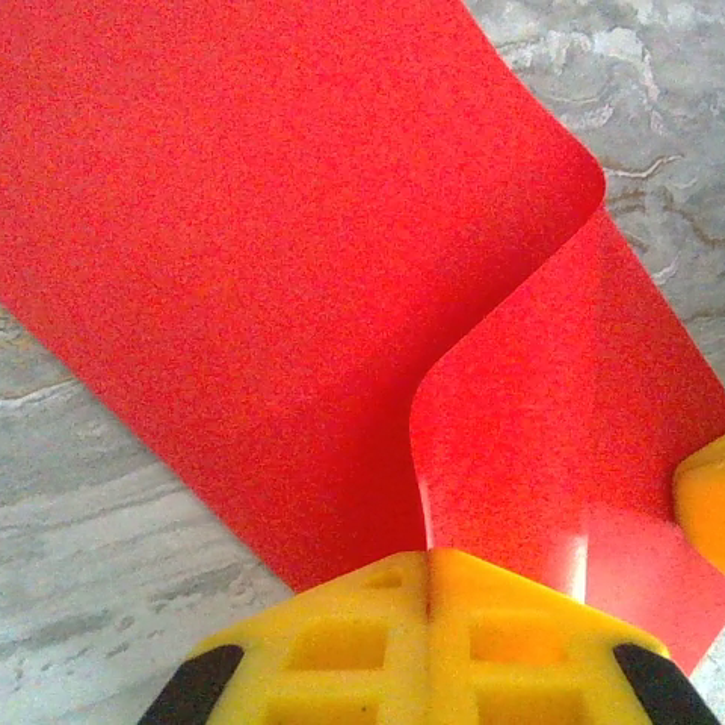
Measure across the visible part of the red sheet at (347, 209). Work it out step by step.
Actual size ≈ 9.2 cm
Endpoints: (132, 428), (496, 59)
Size in pixels = √((496 − 132)² + (428 − 59)²) = 518 px
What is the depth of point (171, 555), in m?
0.09
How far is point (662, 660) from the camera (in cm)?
6.0
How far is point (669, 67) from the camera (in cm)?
12.9
